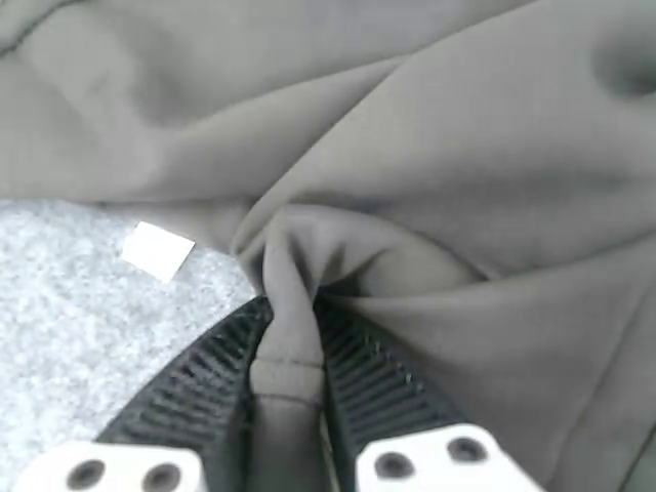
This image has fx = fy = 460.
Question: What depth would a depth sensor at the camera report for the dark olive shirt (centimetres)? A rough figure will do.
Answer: Looks like 13 centimetres.

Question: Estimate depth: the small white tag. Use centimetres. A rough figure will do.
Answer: The depth is 12 centimetres.

